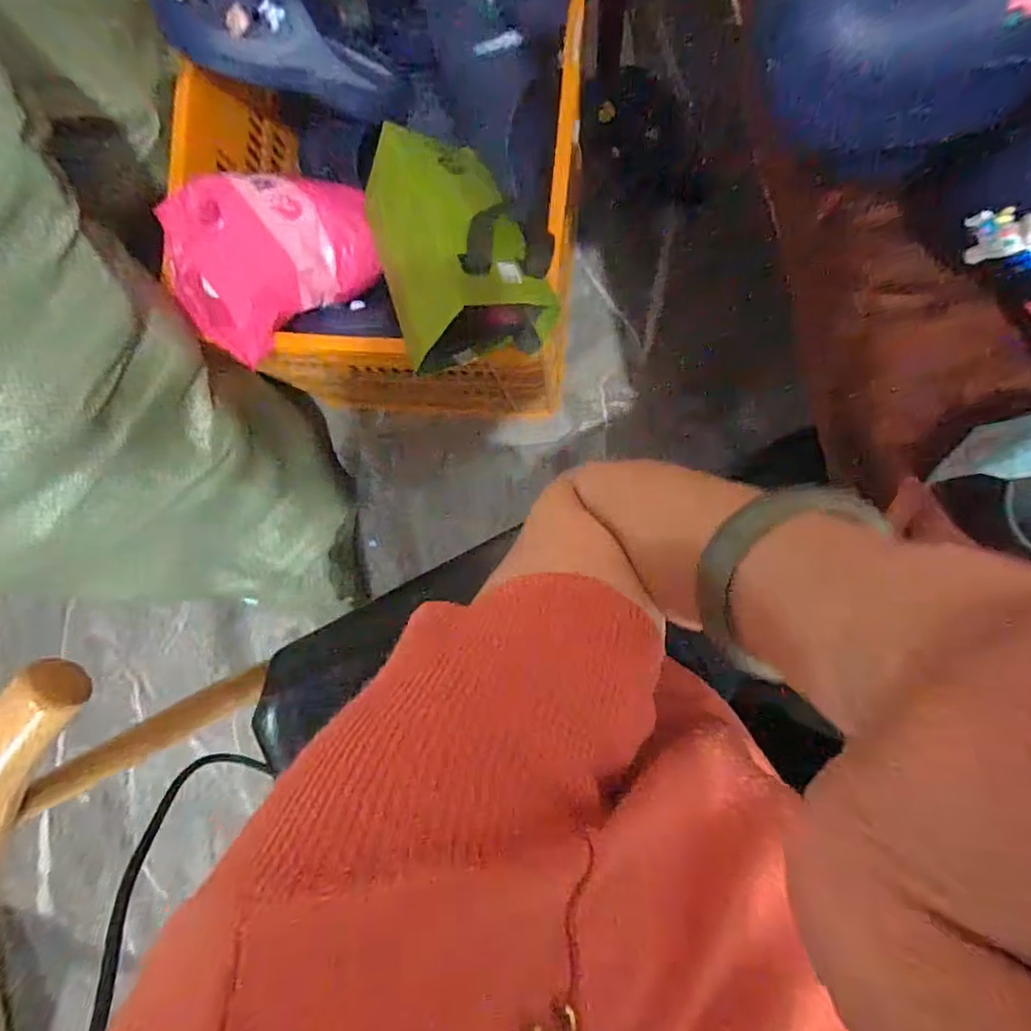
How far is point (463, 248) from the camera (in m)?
0.521
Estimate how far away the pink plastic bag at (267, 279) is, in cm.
63.4
